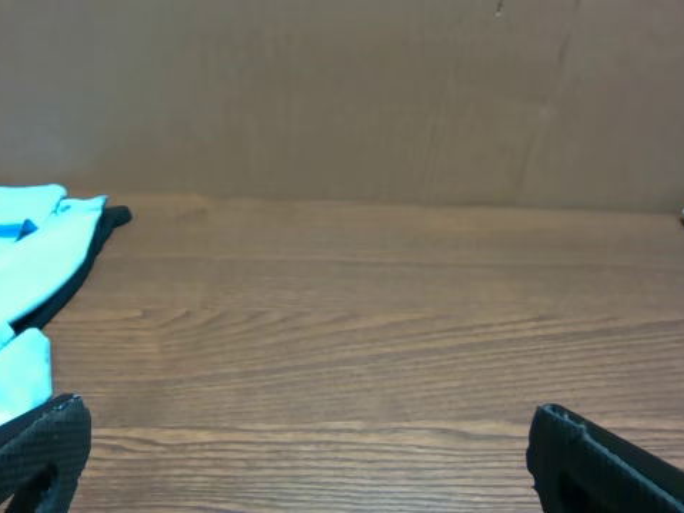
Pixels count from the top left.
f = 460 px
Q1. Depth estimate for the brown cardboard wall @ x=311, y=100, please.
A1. 0.556m or so.

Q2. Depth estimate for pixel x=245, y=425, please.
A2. 0.296m or so.

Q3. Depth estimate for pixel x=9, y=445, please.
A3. 0.068m or so.

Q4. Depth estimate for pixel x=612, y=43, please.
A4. 0.583m or so.

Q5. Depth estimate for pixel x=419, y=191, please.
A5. 0.647m or so.

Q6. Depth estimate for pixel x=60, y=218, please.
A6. 0.446m or so.

